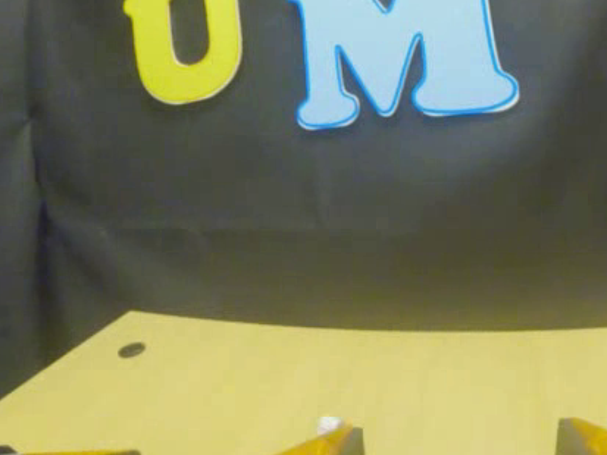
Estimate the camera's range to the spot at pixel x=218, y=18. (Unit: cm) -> 78.9 cm
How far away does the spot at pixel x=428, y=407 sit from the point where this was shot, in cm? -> 50.7 cm
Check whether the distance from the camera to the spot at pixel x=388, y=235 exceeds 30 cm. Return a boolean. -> true
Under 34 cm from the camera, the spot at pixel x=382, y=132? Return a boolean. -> false
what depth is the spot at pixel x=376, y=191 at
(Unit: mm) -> 708 mm
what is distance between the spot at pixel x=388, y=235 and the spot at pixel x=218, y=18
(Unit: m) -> 0.546 m
